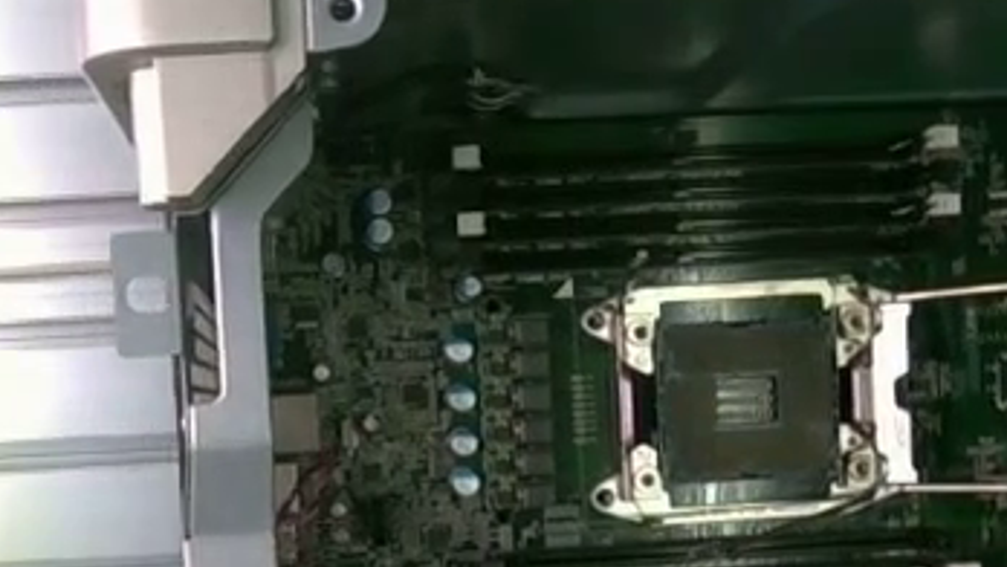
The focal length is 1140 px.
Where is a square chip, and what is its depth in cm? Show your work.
Position in the image: (750, 400)
Edges: (742, 299), (751, 498)
Size in pixels = sqrt((751 - 742)**2 + (498 - 299)**2) = 199 px
Physical size ~ 6.3 cm
Depth = focal length * physical size / size in pixels = 1140 * 6.3 / 199 = 36.1 cm
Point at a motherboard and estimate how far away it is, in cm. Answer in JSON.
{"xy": [724, 464], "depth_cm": 36.0}
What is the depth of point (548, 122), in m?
0.351
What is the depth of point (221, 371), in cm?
22.4
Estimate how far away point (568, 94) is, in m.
0.331
